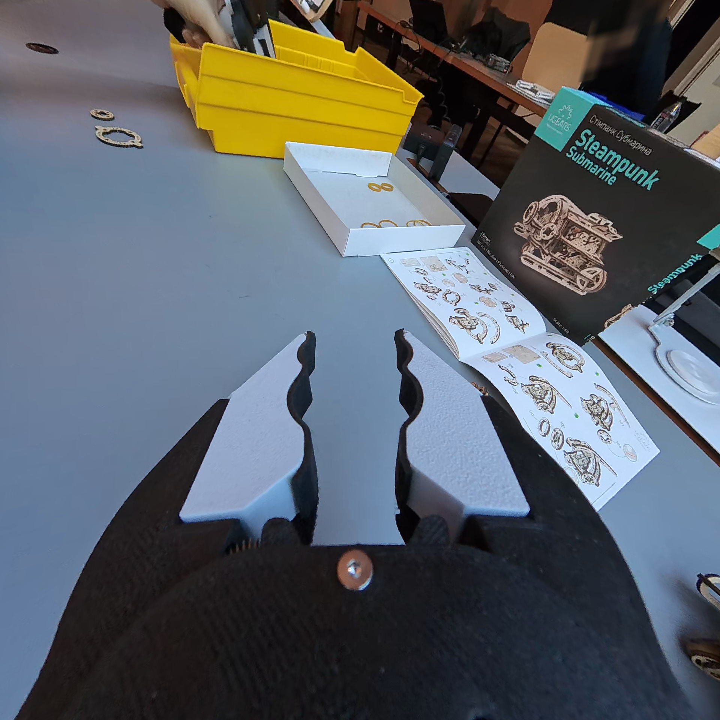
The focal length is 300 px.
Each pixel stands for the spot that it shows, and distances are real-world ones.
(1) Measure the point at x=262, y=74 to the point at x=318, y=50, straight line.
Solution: ~9.7 inches.
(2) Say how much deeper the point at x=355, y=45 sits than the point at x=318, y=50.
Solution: ~127.2 inches.
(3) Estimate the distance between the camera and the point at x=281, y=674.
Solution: ~1.6 inches.
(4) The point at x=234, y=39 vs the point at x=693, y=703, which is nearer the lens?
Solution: The point at x=693, y=703.
